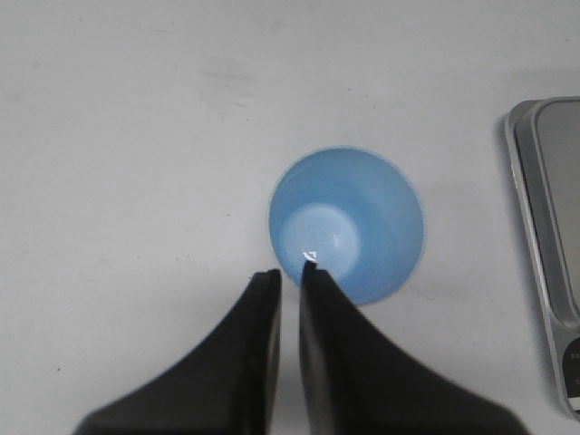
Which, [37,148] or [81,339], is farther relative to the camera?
[37,148]

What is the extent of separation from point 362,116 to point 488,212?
10.6 centimetres

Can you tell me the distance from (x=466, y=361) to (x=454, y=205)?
0.098 m

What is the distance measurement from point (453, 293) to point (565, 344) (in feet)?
0.222

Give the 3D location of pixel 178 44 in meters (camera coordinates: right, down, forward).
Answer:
(-0.076, -0.104, 0.305)

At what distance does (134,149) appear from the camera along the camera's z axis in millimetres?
284

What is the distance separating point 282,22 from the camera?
12.54 inches

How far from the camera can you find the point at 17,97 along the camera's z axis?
28.4cm

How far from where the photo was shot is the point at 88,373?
250 mm

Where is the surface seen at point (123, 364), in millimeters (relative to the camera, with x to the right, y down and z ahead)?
(-94, 94, 252)

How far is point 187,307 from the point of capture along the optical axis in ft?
0.865

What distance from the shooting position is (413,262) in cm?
20.9

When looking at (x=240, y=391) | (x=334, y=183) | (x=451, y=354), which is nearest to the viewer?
(x=240, y=391)

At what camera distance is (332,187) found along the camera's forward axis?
0.840 feet

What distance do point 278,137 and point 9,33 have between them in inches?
7.43

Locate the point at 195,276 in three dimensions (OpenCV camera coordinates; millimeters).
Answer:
(-58, 48, 269)

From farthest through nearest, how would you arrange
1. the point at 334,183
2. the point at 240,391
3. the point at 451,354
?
the point at 451,354
the point at 334,183
the point at 240,391

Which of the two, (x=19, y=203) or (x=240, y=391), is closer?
(x=240, y=391)

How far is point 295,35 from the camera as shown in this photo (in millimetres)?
317

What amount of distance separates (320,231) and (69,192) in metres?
0.156

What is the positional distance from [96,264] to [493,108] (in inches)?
11.17

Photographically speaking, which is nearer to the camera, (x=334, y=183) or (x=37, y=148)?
(x=334, y=183)

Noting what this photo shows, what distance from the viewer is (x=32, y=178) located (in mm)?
273
